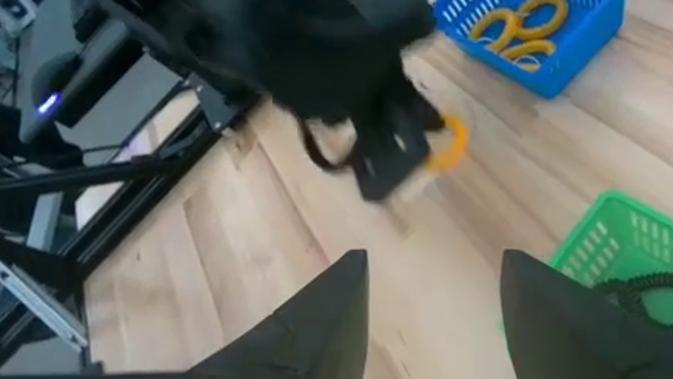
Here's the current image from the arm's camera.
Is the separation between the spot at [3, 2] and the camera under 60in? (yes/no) No.
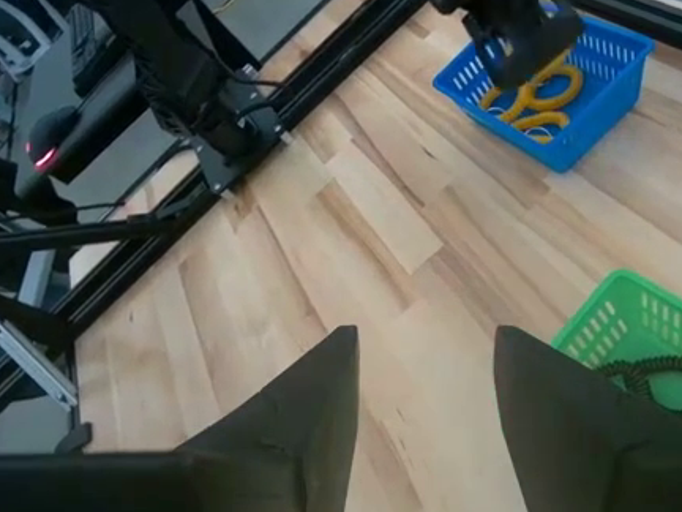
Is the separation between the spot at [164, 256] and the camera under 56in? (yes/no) Yes.
